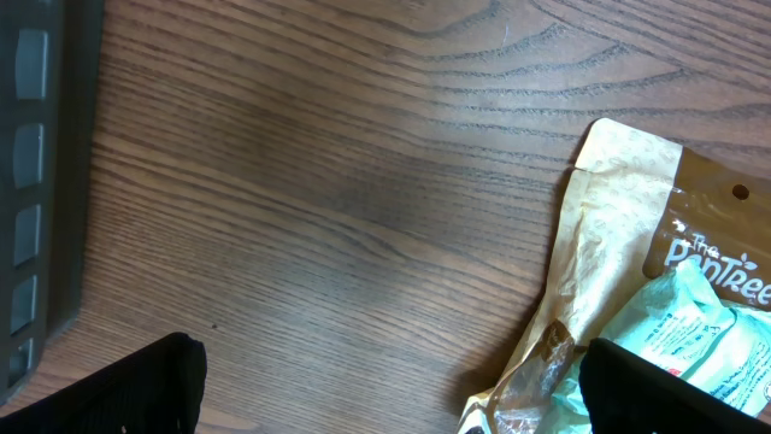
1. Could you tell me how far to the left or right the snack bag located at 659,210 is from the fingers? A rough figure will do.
Right: 13 cm
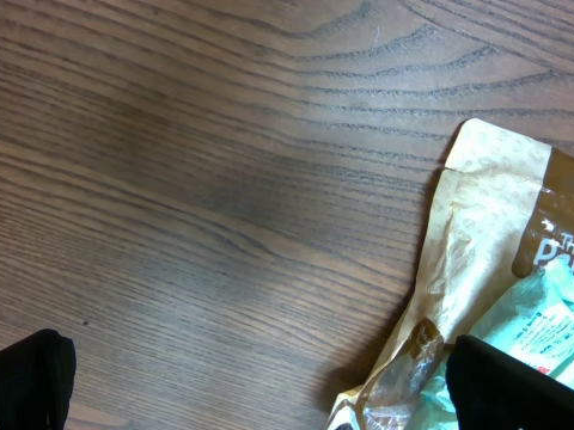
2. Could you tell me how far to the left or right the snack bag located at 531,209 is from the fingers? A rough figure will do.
Right: 14 cm
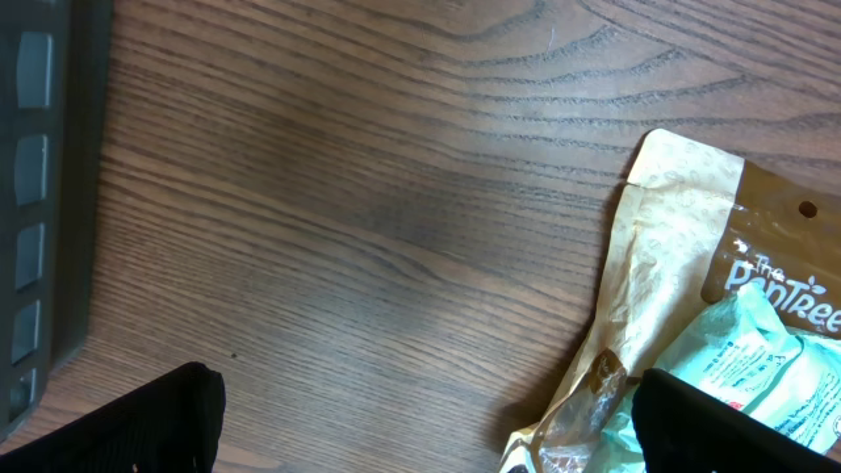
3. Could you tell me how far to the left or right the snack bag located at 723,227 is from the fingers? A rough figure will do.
Right: 13 cm
